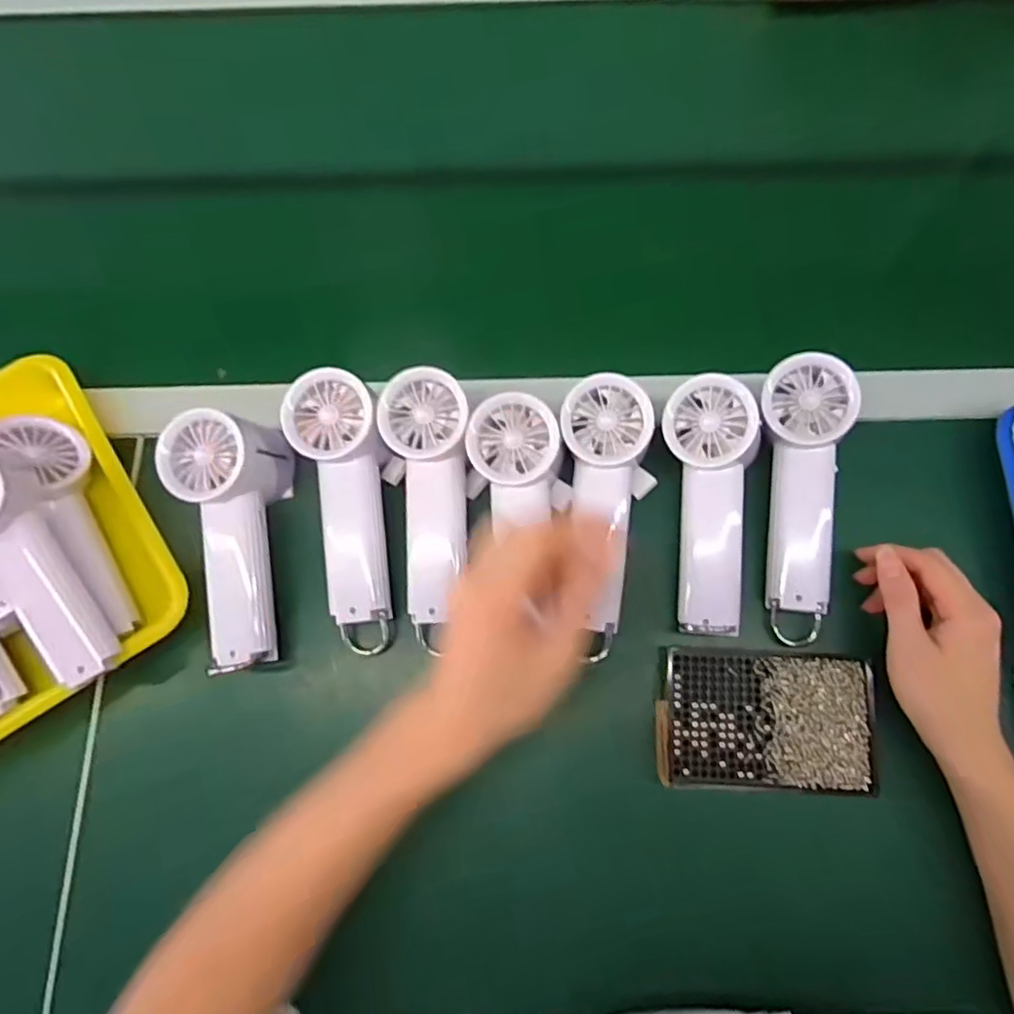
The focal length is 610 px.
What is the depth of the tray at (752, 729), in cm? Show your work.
Edge pixels: (655, 715), (874, 726)
Actual span ≈ 14.6 cm
Apparent span = √((874 - 655)² + (726 - 715)²) = 219 px
Distance = focal length × actual span / apparent span = 610 × 14.6 / 219 = 40.7 cm
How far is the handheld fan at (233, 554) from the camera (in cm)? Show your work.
Edge pixels: (206, 407), (275, 662)
Actual span ≈ 18.7 cm
Apparent span = √((275 - 206)² + (662 - 407)²) = 264 px
Distance = focal length × actual span / apparent span = 610 × 18.7 / 264 = 43.2 cm
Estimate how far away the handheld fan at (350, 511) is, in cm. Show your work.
Edge pixels: (314, 369), (387, 649)
Actual span ≈ 20.6 cm
Apparent span = √((387 - 314)² + (649 - 369)²) = 289 px
Distance = focal length × actual span / apparent span = 610 × 20.6 / 289 = 43.5 cm
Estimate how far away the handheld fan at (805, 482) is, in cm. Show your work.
Edge pixels: (810, 351), (810, 645)
Actual span ≈ 20.3 cm
Apparent span = 645 - 351 = 294 px
Distance = focal length × actual span / apparent span = 610 × 20.3 / 294 = 42.1 cm
